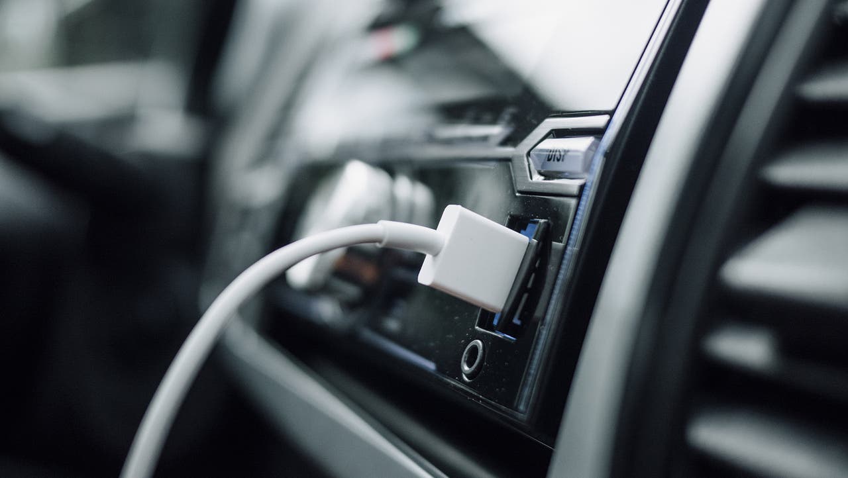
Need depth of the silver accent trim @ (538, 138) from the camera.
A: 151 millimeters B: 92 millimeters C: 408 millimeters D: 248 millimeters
A: 151 millimeters
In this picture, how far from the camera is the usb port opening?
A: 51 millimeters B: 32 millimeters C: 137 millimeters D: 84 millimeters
C: 137 millimeters
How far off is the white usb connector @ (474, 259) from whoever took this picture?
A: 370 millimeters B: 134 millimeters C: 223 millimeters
B: 134 millimeters
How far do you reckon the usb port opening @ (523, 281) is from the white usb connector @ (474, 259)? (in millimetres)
10 millimeters
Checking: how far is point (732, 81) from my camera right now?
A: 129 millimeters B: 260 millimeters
A: 129 millimeters
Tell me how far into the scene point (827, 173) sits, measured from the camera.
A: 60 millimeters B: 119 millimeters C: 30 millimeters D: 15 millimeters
B: 119 millimeters
